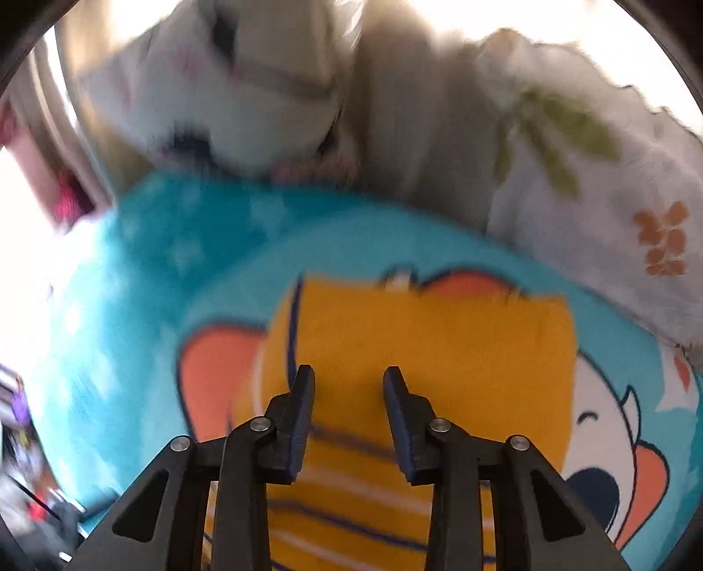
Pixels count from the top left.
Input: How far off is pixel (295, 215) from pixel (385, 442)?
(A) 107mm
(B) 152mm
(C) 75mm
(D) 216mm
Output: D
Input: What's the camera depth reading for pixel (385, 442)?
(A) 191mm
(B) 109mm
(C) 336mm
Output: B
Input: What's the z-distance of pixel (233, 320) from the camera?
(A) 205mm
(B) 61mm
(C) 112mm
Output: A
